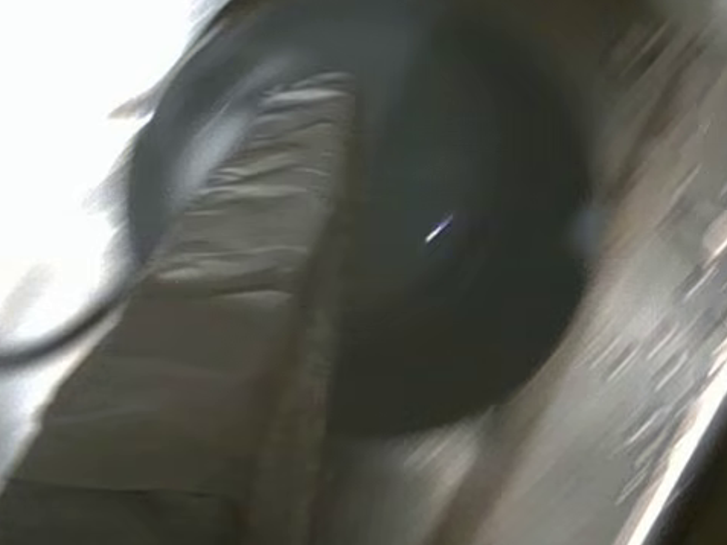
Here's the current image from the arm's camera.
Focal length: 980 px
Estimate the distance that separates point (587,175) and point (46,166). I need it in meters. approx 0.152 m
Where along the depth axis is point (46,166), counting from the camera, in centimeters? Close to 27.7 cm.
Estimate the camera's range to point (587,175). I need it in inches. That's 11.3 in.
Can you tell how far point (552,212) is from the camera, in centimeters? Its depth is about 28.8 cm.
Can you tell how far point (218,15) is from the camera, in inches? It's roughly 10.6 in from the lens.
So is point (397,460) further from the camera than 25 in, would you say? no
